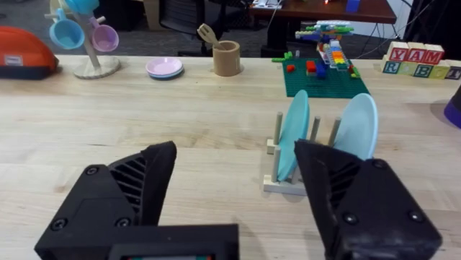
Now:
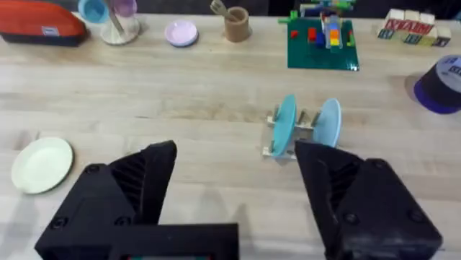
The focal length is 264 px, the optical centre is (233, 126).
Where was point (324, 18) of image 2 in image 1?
[322, 46]
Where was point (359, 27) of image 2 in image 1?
[360, 65]
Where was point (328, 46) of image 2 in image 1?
[332, 65]
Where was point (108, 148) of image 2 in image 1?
[35, 181]
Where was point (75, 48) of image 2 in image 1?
[38, 81]
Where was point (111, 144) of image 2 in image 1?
[42, 176]
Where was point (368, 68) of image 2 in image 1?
[382, 97]
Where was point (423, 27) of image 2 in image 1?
[433, 56]
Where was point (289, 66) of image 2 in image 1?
[288, 95]
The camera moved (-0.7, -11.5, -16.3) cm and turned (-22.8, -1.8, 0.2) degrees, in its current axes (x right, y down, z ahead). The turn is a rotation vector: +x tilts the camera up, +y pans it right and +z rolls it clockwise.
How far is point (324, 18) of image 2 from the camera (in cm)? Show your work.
Match in image 1: (322, 46)
Lens distortion: small
Corrected for the turn = (322, 46) rotated by (22.8, 1.8, -0.2) degrees = (354, -96)
Disparity in y = -96 - 18 = -114 px
Pixels from centre = -96 - 126 = -222 px
Depth = (focal length × move down - pixels from centre × move ahead) / disparity = (264 × (-11.5) - (-222) × (-16.3)) / (-114) = (-3036 - 3618.6) / (-114) = -6654.6 / (-114) = 58.4 cm
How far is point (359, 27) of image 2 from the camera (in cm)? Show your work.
Match in image 1: (360, 65)
Lens distortion: small
Corrected for the turn = (360, 65) rotated by (22.8, 1.8, -0.2) degrees = (397, -68)
Disparity in y = -68 - 27 = -95 px
Pixels from centre = -68 - 126 = -194 px
Depth = (focal length × move down - pixels from centre × move ahead) / disparity = (264 × (-11.5) - (-194) × (-16.3)) / (-95) = (-3036 - 3162.2) / (-95) = -6198.2 / (-95) = 65.2 cm
